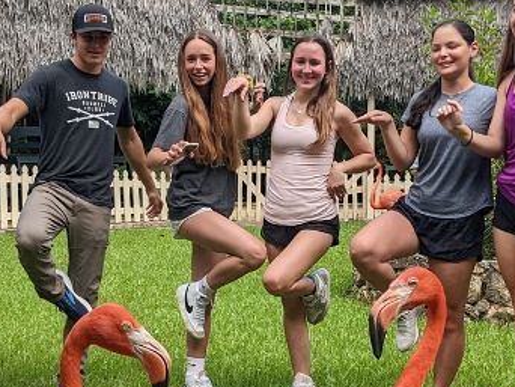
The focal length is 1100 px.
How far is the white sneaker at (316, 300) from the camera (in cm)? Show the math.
Edge pixels: (316, 269), (316, 324)
True span across the line of sight ≈ 33.0 cm
Span in the image = 324 − 269 = 55 px
Depth = focal length × true span ÷ span in the image = 1100 × 33.0 ÷ 55 = 660.0 cm
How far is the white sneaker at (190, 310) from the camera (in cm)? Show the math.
Edge pixels: (187, 282), (201, 339)
True span across the line of sight ≈ 35.3 cm
Span in the image = √((201 − 187)² + (339 − 282)²) = 59 px
Depth = focal length × true span ÷ span in the image = 1100 × 35.3 ÷ 59 = 658.1 cm
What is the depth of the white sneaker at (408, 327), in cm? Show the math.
Edge pixels: (408, 309), (407, 352)
True span across the line of sight ≈ 20.8 cm
Span in the image = √((408 − 407)² + (352 − 309)²) = 43 px
Depth = focal length × true span ÷ span in the image = 1100 × 20.8 ÷ 43 = 532.1 cm
